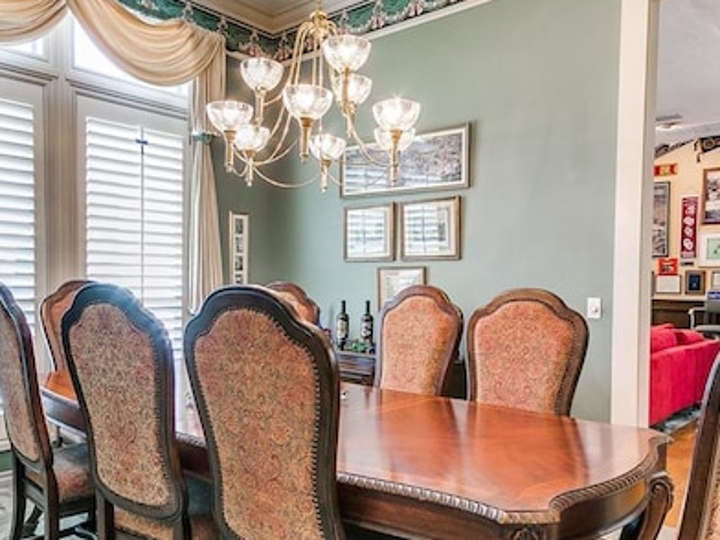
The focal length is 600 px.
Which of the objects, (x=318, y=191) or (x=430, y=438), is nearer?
(x=430, y=438)

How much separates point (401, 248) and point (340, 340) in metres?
0.79

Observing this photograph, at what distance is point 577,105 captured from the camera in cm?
343

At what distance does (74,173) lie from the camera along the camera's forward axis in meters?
3.71

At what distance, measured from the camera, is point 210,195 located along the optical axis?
436cm

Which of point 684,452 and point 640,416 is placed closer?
point 640,416

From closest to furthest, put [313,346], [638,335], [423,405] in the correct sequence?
[313,346] → [423,405] → [638,335]

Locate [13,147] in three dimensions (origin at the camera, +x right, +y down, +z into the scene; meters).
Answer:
(-2.03, -0.71, 3.43)

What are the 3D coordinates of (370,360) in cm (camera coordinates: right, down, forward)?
(6, 58, 380)

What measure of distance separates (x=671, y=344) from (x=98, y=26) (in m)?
5.28

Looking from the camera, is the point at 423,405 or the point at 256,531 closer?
the point at 256,531

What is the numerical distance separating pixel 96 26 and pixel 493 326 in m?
2.95

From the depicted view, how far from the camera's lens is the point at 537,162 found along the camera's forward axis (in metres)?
3.58

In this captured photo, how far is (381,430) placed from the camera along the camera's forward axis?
187 cm

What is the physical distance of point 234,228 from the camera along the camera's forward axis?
470 cm

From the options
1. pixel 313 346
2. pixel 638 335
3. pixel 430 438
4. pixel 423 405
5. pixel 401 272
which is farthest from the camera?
pixel 401 272

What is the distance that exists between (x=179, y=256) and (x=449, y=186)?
1.97m

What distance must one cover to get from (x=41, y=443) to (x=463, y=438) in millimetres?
1479

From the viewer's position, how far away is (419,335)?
2.89 metres

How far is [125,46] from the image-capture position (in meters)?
3.76

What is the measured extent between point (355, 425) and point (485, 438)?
42 centimetres

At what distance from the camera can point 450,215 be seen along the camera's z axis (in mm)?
3925

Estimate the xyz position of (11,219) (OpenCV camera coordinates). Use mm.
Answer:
(-2038, -293, 3411)
